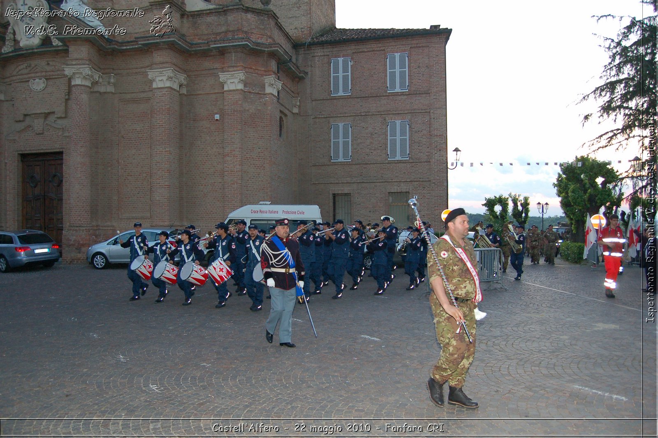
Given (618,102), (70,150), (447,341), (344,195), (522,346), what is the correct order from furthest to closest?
(344,195), (70,150), (618,102), (522,346), (447,341)

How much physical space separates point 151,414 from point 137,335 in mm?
3470

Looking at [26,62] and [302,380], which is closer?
[302,380]

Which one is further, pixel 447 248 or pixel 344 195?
pixel 344 195

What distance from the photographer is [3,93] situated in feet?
77.8

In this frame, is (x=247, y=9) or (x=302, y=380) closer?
(x=302, y=380)

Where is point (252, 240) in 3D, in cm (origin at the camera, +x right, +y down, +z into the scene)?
(-170, 47, 1053)

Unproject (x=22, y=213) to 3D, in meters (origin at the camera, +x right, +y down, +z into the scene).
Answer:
(-15.40, -0.30, 23.88)

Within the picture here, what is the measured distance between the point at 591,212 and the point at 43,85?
31138 mm

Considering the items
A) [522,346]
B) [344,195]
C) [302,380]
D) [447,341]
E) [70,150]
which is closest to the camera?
[447,341]

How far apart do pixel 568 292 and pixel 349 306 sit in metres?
5.66

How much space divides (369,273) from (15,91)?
19775mm

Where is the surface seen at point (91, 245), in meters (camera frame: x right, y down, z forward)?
(-10.86, 1.23, 21.66)

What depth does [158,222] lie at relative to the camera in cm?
2186

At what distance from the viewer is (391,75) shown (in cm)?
2528

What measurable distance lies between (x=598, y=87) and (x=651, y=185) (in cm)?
658

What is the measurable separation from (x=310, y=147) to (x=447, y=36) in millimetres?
9190

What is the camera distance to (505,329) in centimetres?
782

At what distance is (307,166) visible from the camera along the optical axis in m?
26.3

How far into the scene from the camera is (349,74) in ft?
84.3

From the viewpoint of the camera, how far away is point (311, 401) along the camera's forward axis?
15.8ft

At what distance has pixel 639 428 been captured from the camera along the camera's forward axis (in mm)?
4148

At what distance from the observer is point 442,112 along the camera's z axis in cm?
2470
